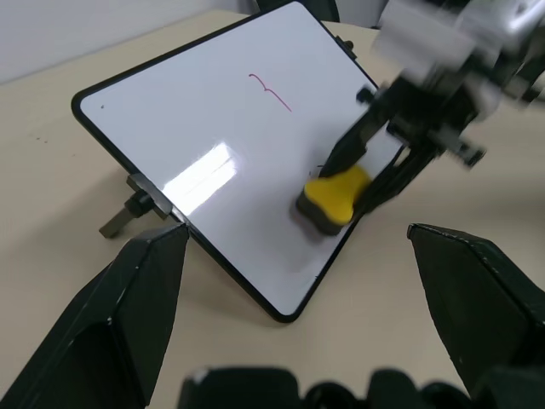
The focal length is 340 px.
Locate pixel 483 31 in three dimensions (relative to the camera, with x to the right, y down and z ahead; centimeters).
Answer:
(11.3, -9.5, 17.6)

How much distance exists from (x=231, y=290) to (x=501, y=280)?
0.628 ft

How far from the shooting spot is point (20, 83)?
525 mm

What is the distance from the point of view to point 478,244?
7.5 centimetres

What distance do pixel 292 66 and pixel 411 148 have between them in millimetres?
158

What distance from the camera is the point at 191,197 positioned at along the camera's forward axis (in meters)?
0.22

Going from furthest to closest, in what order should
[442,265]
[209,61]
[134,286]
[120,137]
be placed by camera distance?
1. [209,61]
2. [120,137]
3. [442,265]
4. [134,286]

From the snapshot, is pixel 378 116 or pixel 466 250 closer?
pixel 466 250

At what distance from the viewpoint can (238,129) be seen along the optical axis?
0.856ft

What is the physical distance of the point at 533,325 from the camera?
0.06 meters

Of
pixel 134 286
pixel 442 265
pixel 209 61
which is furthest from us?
pixel 209 61

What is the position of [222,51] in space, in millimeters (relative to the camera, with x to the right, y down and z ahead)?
(-43, -132, 280)

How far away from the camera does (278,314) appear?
221 millimetres

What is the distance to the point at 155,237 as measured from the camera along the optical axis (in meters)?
0.08

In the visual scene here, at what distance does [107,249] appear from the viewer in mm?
269

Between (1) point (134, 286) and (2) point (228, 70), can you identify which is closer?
(1) point (134, 286)

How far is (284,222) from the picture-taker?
251 millimetres

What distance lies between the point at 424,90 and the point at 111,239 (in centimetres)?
25.8

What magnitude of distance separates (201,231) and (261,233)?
44 millimetres

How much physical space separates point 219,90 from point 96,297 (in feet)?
0.76

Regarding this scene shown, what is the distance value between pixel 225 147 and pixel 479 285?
20.4 cm

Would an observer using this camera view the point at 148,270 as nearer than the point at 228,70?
Yes

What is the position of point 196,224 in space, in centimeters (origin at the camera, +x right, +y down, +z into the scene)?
(-5.0, 1.2, 21.6)
